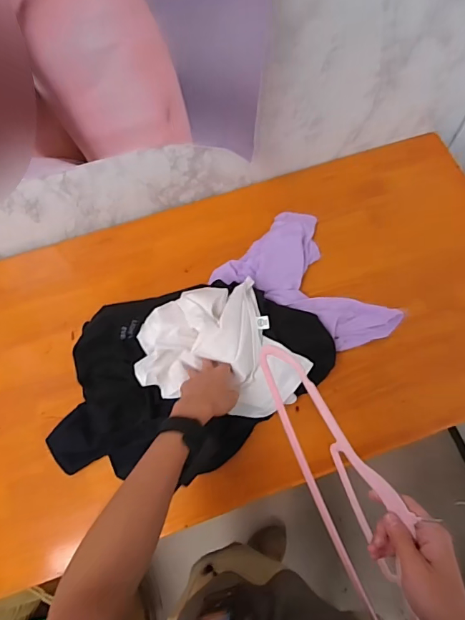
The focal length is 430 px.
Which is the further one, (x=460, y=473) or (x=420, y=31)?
(x=460, y=473)

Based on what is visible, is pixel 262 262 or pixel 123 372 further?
pixel 262 262

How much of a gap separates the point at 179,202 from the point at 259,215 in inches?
6.57

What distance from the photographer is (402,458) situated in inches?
48.82

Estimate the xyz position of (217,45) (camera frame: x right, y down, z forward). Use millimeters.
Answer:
(-21, -360, 622)

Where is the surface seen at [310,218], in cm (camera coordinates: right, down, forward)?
(15.7, -18.0, 87.9)

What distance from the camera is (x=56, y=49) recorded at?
1.912 feet

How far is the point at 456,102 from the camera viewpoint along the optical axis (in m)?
0.997

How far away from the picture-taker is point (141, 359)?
710mm

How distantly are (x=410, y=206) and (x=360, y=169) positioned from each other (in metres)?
0.134

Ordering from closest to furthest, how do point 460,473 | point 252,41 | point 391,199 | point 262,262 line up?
point 252,41 → point 262,262 → point 391,199 → point 460,473

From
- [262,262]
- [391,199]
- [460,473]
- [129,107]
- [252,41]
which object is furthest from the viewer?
[460,473]

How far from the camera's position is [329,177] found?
0.948m

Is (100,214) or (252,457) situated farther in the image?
(100,214)

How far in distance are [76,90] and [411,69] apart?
1.938ft

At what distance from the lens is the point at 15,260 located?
0.850 m

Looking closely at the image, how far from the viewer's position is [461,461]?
1.339 meters

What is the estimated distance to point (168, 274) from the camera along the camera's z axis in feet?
2.806

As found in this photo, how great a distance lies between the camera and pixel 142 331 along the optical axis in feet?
2.392

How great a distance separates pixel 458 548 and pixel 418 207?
40.52 inches

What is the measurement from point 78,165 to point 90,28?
0.225 m

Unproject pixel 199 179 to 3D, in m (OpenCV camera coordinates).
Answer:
(-0.065, -0.254, 0.876)

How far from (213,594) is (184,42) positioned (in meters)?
0.698
